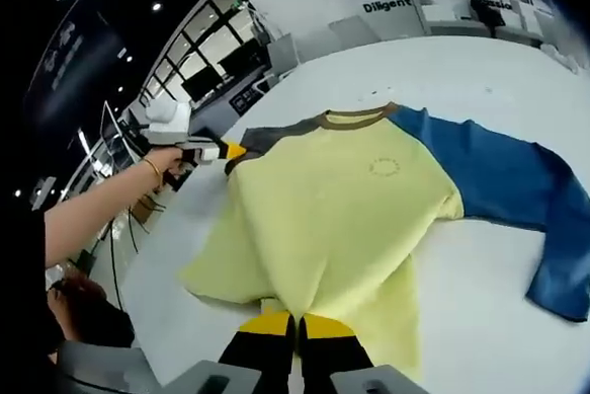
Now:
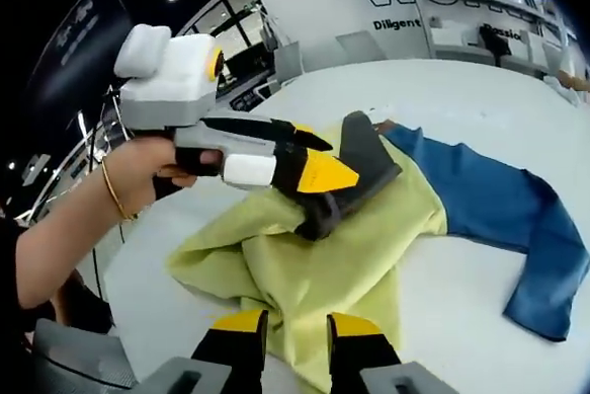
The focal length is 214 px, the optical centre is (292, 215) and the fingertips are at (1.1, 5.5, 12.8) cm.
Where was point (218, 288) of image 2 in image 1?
[233, 294]
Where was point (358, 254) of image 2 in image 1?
[371, 245]
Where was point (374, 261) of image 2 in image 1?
[388, 251]
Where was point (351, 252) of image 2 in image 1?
[364, 244]
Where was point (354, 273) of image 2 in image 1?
[368, 266]
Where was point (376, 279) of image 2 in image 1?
[392, 269]
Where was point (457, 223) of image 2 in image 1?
[473, 205]
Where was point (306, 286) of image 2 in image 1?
[316, 284]
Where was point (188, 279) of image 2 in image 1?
[202, 289]
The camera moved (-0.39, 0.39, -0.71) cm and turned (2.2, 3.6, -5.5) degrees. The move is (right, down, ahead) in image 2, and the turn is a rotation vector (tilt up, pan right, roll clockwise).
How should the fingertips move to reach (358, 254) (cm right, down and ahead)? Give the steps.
In image 1: (371, 245)
Lens distortion: small
Without the rotation = (371, 245) rotated by (-2.2, -3.6, 5.5) degrees = (353, 259)
Parallax in x = 353 - 358 = -5 px, too small to triangulate
Depth by eye ~ 17.7 cm
Right of the camera ~ 5.8 cm
Down from the camera ~ 3.4 cm
Offset = (right, down, depth) - fingertips = (5.8, 3.4, 17.7) - (1.1, 5.5, 12.8) = (4.7, -2.1, 4.9) cm
Between the fingers? no
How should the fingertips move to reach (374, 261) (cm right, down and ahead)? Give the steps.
In image 1: (388, 251)
Lens distortion: small
Without the rotation = (388, 251) rotated by (-2.2, -3.6, 5.5) degrees = (369, 267)
Parallax in y = 267 - 261 = 6 px, too small to triangulate
Depth by eye ~ 16.3 cm
Right of the camera ~ 6.8 cm
Down from the camera ~ 3.8 cm
Offset = (right, down, depth) - fingertips = (6.8, 3.8, 16.3) - (1.1, 5.5, 12.8) = (5.7, -1.7, 3.5) cm
Between the fingers? no
